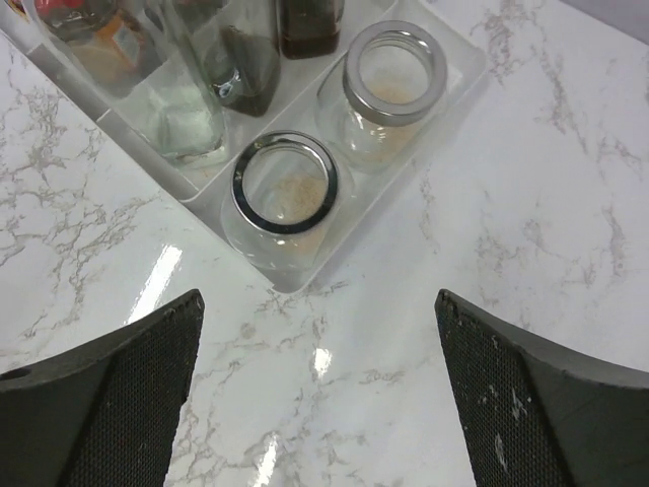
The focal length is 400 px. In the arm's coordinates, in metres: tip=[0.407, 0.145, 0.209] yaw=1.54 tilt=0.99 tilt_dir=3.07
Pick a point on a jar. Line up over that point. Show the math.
Jar: pixel (289, 192)
Going straight down, the gripper lands at: (304, 297)
Error right in the image ≈ -0.014 m
Error up in the image ≈ 0.092 m
Image right, in the arm's axes = (cos(yaw), sin(yaw)) = (cos(1.54), sin(1.54)) = (0.031, 1.000)
Image up, in the arm's axes = (-sin(yaw), cos(yaw)) = (-1.000, 0.031)
Move = error right * image right + error up * image up = -0.014 * (0.031, 1.000) + 0.092 * (-1.000, 0.031) = (-0.092, -0.011) m
Target = tip + move = (0.407, 0.145) + (-0.092, -0.011) = (0.315, 0.134) m
Distance to move = sqrt((-0.092)^2 + (-0.011)^2) = 0.093 m
Already lined up (within 0.02 m)? 0.093 >= 0.02, so no
